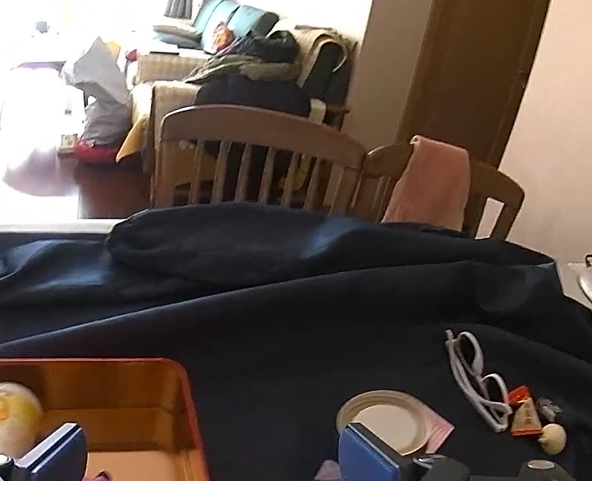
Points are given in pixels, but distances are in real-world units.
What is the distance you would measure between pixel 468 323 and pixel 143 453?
0.38 m

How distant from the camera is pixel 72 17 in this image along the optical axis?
3.98 meters

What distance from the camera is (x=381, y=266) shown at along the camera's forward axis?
1.840 ft

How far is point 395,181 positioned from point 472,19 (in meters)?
1.54

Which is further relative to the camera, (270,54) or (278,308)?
(270,54)

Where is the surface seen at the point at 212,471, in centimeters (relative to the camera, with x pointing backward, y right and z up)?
(-33.1, -5.7, -16.5)

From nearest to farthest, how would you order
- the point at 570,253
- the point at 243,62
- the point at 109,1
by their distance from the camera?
1. the point at 570,253
2. the point at 243,62
3. the point at 109,1

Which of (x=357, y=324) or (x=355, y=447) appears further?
(x=357, y=324)

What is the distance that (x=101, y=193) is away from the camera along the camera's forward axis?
2.32 metres

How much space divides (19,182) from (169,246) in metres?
2.19

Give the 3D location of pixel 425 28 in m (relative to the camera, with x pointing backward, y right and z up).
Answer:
(-2.131, 0.619, 0.983)

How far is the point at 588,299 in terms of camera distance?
75.6 cm

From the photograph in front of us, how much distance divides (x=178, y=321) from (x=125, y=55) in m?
3.13

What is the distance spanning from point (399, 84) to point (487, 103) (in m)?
0.58

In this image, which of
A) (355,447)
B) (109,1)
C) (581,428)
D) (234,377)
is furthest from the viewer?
(109,1)

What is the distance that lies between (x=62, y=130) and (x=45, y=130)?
275 millimetres

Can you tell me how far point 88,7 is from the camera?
400.6 cm

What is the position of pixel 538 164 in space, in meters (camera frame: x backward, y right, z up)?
(-1.223, 0.649, 0.218)

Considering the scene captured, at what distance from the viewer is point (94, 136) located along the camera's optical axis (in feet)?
7.82

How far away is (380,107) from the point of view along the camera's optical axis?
2.28m

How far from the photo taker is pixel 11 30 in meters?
3.76

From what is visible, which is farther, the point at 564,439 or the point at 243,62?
the point at 243,62

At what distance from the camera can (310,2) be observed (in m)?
2.59
